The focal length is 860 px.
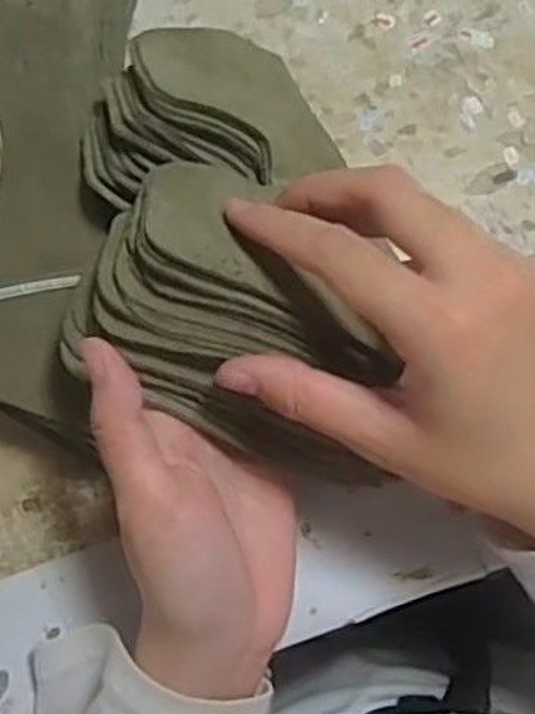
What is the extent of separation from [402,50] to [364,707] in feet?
0.949

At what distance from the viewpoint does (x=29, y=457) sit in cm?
34.4

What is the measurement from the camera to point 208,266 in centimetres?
26.7

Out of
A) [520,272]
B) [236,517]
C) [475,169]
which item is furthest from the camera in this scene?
[475,169]

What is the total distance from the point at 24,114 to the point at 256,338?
0.414ft

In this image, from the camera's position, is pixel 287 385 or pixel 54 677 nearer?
pixel 287 385

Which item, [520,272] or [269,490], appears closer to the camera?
[520,272]

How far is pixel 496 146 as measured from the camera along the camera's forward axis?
0.368 m

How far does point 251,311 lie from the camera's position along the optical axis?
0.274 m

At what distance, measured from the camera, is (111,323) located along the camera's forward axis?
0.897 feet

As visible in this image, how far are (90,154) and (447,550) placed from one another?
0.198m

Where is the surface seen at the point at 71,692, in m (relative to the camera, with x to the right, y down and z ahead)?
(-0.071, 0.121, 0.320)

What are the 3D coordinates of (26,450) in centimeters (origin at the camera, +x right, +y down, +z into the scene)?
(-9.6, 3.7, 34.4)

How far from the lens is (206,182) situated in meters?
0.289

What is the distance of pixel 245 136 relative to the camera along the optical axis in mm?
304

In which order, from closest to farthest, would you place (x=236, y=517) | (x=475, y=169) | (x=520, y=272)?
(x=520, y=272), (x=236, y=517), (x=475, y=169)

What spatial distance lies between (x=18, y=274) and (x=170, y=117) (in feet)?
0.263

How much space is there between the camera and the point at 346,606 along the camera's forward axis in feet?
1.085

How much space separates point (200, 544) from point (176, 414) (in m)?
0.046

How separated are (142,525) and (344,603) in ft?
0.343

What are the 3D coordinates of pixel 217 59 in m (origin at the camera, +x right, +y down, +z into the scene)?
(-0.019, -0.112, 0.313)

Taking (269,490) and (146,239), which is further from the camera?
(269,490)

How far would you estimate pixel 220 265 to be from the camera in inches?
10.62
